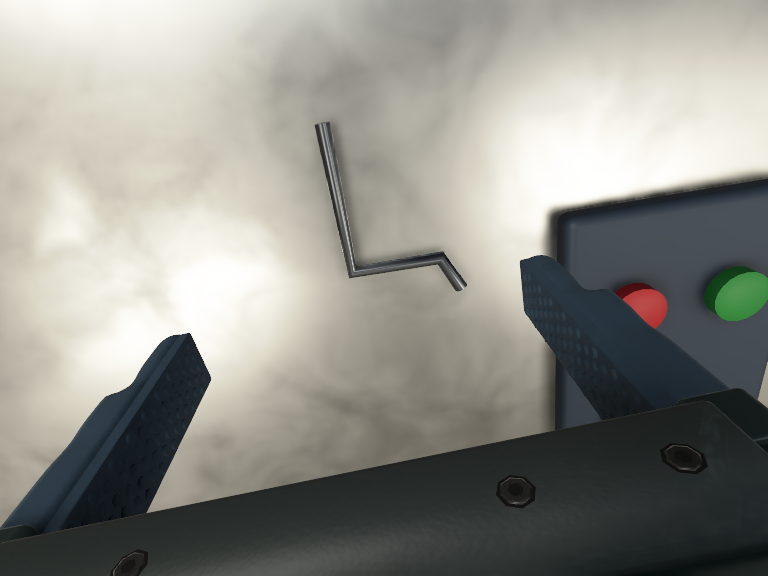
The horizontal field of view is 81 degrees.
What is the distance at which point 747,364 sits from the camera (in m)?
0.276

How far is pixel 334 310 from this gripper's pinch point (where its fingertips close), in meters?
0.116

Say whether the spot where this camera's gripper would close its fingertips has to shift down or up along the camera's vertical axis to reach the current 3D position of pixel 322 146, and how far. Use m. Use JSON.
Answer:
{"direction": "up", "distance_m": 0.080}

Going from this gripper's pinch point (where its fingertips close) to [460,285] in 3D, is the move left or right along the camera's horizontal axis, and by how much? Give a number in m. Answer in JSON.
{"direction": "right", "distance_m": 0.052}

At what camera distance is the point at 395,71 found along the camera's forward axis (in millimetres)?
213

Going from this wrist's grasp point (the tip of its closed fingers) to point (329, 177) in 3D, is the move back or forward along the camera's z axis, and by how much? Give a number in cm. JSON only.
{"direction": "forward", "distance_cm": 7.3}

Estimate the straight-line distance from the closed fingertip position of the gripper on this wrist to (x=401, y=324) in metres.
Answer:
0.122

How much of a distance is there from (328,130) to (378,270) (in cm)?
7.7

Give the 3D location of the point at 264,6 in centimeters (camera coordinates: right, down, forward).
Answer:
(-5.3, -12.5, 19.9)

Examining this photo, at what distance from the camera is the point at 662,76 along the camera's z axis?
0.722ft

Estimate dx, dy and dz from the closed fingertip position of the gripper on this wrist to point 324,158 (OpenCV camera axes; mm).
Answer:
(-21, -75, 69)

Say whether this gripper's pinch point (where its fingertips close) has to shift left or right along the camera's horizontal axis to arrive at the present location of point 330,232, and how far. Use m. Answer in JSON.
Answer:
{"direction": "left", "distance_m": 0.021}

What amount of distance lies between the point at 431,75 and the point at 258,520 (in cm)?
20.8

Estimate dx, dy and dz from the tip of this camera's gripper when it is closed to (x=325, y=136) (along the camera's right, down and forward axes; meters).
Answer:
(-0.020, -0.085, 0.064)

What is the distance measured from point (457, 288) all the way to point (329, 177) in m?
0.094

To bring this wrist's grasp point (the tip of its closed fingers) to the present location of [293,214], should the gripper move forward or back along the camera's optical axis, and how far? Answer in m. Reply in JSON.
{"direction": "forward", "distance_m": 0.088}

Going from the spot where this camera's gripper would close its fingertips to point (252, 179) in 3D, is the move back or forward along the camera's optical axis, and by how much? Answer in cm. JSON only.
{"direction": "forward", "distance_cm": 7.9}

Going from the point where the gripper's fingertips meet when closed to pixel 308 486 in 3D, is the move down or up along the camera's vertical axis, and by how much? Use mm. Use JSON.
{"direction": "down", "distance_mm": 17}

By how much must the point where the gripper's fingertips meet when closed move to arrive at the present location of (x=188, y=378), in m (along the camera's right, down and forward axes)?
(-0.054, 0.017, -0.010)

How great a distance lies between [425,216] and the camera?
0.244 meters
